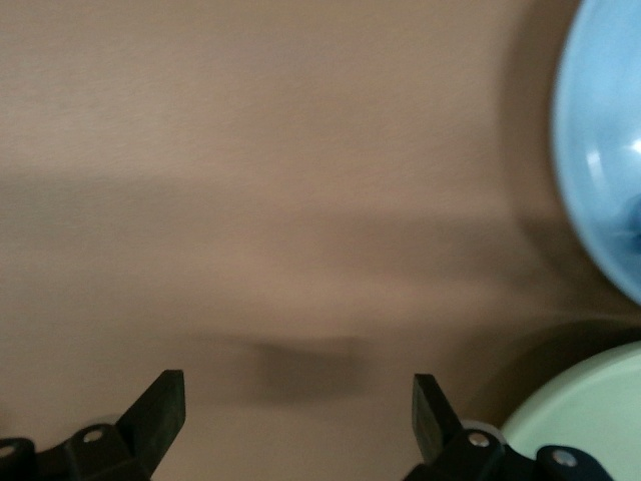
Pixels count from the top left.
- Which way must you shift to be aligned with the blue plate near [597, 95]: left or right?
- Right
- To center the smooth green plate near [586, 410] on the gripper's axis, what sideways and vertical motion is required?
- Right: 5.7 inches, down: 1.0 inches
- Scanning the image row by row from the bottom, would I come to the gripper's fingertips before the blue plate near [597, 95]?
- Yes
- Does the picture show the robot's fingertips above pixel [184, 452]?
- Yes
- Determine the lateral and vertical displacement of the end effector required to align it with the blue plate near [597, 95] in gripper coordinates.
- Right: 5.2 inches, up: 5.0 inches
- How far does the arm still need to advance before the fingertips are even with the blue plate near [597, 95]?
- 0.7 inches
